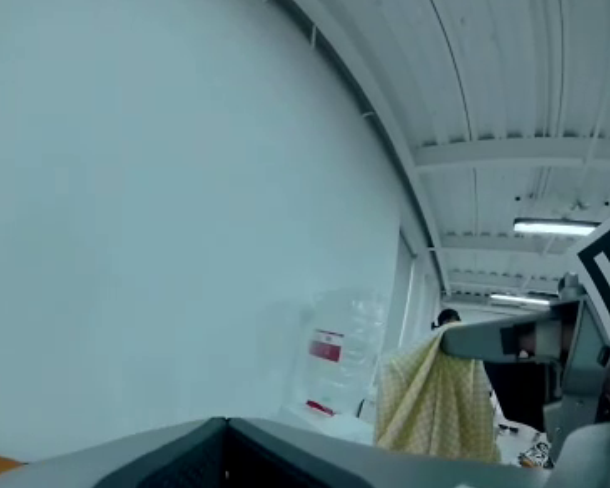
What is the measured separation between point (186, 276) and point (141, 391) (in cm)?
36.0

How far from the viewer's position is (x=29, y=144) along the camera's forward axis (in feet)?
1.117

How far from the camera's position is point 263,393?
2.943 ft

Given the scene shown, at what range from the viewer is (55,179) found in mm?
392

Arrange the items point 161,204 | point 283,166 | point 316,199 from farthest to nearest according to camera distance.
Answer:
1. point 316,199
2. point 283,166
3. point 161,204

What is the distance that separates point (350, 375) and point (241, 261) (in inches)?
22.02

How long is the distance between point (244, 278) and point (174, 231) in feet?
1.000

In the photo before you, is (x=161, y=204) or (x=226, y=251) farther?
(x=226, y=251)

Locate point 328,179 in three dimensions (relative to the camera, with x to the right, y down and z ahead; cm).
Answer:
(12.7, -33.5, 137.1)

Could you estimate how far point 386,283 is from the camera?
6.927ft

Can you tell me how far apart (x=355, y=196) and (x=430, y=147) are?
1.157 metres

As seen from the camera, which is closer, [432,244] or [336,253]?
[336,253]

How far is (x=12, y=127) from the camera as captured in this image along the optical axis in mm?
307

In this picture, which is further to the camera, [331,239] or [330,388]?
[331,239]

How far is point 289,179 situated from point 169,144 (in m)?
0.547

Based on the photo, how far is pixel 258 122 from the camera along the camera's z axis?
964 mm

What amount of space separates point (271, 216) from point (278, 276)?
0.237 m

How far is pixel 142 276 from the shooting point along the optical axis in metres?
0.552

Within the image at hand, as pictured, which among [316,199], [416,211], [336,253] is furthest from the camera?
[416,211]

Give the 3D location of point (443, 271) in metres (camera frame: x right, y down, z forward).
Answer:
(2.420, 0.403, 4.398)

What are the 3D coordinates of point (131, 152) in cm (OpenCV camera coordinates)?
(-43.0, -26.0, 55.1)

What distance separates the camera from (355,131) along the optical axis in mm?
1734

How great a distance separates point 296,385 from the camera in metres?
1.078
